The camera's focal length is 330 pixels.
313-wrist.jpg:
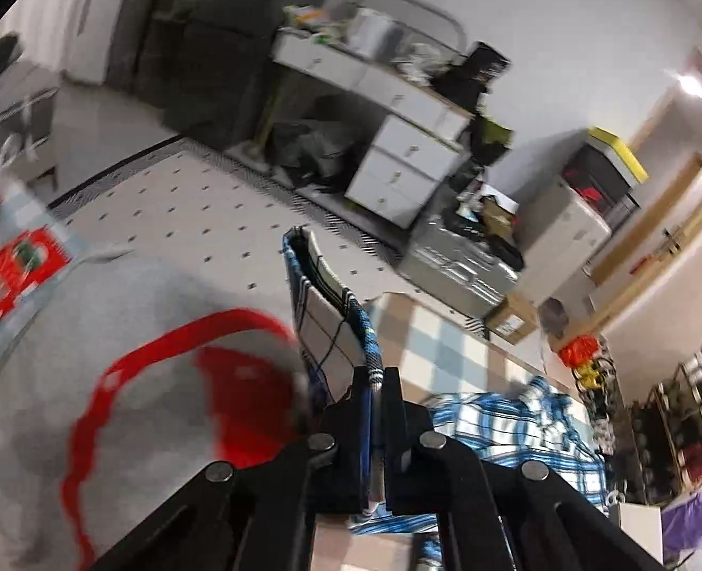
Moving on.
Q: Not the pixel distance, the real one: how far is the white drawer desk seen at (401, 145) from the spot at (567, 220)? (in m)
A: Approx. 0.78 m.
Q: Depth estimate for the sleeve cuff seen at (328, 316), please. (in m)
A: Approx. 0.15 m.
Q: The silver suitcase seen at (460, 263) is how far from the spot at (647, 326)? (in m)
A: Approx. 1.58 m.
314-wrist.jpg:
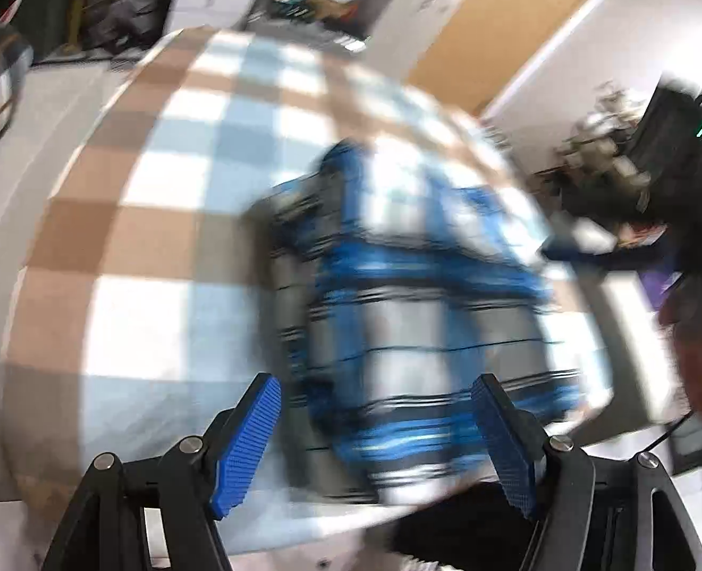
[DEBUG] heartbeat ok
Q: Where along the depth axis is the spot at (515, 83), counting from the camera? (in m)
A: Approx. 1.80 m.
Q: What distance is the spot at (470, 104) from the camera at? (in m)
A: Approx. 2.01 m.
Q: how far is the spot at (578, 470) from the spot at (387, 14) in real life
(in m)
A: Approx. 1.60 m.
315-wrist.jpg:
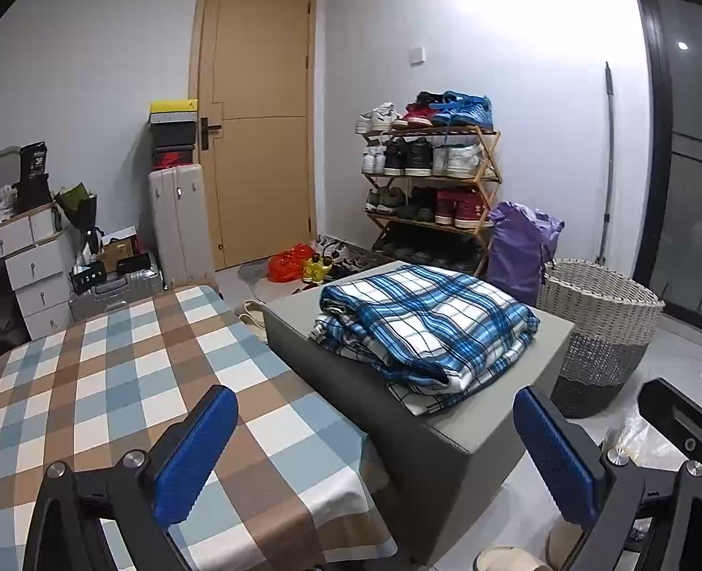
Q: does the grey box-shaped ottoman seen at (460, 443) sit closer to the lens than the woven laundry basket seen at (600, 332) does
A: Yes.
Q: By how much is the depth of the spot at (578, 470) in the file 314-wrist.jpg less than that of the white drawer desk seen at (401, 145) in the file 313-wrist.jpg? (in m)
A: 1.18 m.
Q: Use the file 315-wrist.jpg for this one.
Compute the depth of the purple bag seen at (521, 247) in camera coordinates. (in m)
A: Approx. 1.02 m.
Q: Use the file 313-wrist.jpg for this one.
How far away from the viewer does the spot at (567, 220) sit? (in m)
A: Approx. 1.18 m.
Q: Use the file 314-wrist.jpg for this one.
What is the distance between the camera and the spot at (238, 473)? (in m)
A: Approx. 0.07 m.
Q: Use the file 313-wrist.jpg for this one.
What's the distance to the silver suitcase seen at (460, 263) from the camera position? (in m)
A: Approx. 1.26 m.
